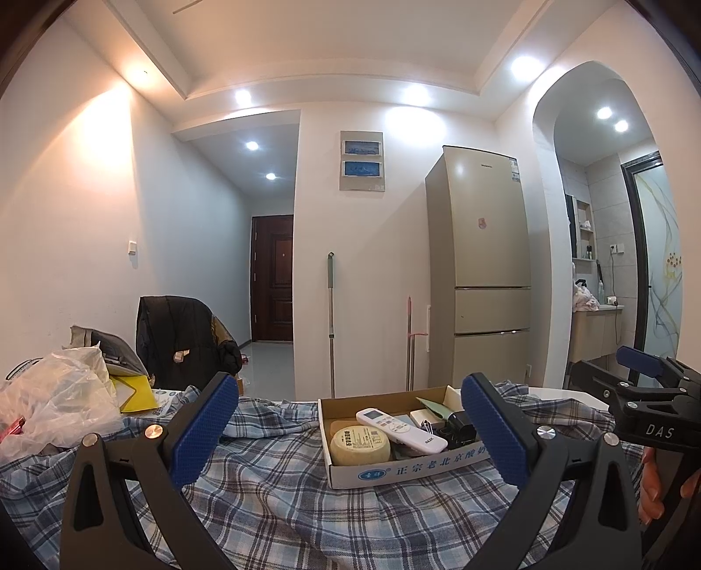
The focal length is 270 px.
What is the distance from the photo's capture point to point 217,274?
10.396 feet

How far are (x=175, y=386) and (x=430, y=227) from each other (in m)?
1.899

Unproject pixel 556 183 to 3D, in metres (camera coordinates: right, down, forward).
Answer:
(1.489, -0.811, 1.389)

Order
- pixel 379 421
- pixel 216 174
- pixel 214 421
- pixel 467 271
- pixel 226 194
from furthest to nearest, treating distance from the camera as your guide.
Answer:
pixel 226 194
pixel 216 174
pixel 467 271
pixel 379 421
pixel 214 421

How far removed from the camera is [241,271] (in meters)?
4.044

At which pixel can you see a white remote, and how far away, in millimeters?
(400,429), 329 millimeters

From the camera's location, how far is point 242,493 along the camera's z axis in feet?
0.725

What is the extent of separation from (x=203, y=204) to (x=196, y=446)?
3.247 metres

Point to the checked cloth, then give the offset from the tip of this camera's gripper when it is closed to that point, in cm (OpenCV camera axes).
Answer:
[271, 495], offset (-8.0, 16.9, 8.1)

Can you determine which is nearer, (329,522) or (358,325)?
(329,522)

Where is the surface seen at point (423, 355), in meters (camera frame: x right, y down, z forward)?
(0.510, 0.418, 1.808)

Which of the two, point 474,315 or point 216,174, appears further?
point 216,174

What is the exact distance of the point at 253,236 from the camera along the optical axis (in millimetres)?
4404

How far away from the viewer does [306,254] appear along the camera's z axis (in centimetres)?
181.4

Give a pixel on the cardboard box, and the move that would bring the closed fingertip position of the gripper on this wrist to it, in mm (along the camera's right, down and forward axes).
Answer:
[407, 470], offset (67, 167, 129)

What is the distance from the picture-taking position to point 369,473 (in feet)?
0.827

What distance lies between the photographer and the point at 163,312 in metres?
1.237

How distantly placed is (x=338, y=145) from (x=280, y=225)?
282.4cm

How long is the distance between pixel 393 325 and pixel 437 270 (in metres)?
0.478

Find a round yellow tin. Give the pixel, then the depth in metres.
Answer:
(361, 445), 0.276 metres

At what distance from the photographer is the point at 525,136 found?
1.458m
